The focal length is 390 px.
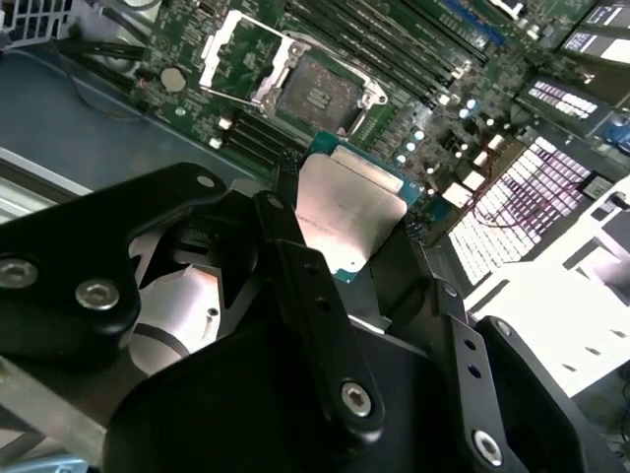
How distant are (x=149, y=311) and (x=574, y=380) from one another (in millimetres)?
579

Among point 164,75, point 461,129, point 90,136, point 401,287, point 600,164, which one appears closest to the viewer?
point 401,287

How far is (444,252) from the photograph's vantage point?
0.354 meters

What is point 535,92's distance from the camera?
30.8 cm

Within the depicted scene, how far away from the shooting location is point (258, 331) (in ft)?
0.250

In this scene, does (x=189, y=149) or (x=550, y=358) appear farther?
(x=550, y=358)

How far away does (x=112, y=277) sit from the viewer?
68mm

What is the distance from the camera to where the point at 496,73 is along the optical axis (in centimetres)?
32.2

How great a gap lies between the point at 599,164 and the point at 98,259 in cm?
28.4

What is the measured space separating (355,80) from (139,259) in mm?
285

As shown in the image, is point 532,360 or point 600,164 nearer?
point 532,360

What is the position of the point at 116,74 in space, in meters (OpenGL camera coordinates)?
(-0.175, 0.143, -0.345)

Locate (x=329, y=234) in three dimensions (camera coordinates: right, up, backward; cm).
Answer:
(0.6, 0.0, -15.0)

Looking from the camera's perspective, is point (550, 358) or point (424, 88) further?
point (550, 358)

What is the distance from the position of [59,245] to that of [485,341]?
10.4 cm

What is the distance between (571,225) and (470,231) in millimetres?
106

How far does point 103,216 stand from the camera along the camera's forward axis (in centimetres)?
7.9

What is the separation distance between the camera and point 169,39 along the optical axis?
316 millimetres

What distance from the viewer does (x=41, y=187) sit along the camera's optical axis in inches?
8.71

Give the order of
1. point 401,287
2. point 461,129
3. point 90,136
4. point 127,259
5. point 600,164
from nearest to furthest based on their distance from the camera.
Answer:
1. point 127,259
2. point 401,287
3. point 600,164
4. point 90,136
5. point 461,129

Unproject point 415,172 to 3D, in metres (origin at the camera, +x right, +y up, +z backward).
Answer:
(0.097, 0.058, -0.370)

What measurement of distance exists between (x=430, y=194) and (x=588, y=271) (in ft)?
0.751

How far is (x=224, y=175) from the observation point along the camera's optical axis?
0.358m
